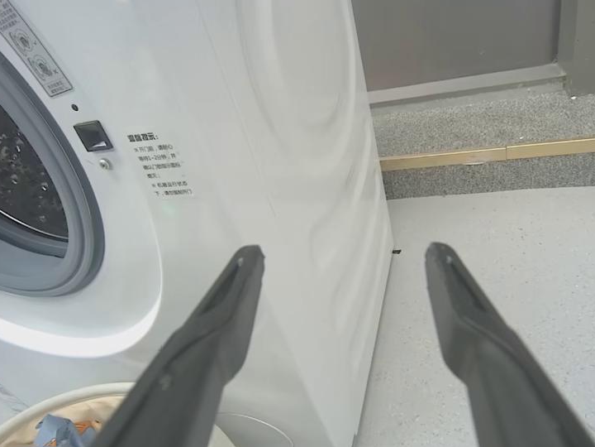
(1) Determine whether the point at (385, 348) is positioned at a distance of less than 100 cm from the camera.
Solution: Yes
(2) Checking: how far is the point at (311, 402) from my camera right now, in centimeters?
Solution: About 40.8 cm
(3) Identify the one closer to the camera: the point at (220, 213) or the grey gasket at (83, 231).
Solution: The point at (220, 213)
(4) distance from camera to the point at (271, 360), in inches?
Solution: About 14.9 in
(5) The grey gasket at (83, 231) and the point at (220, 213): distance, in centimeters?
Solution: About 15.9 cm
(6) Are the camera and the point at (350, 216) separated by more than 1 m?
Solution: No
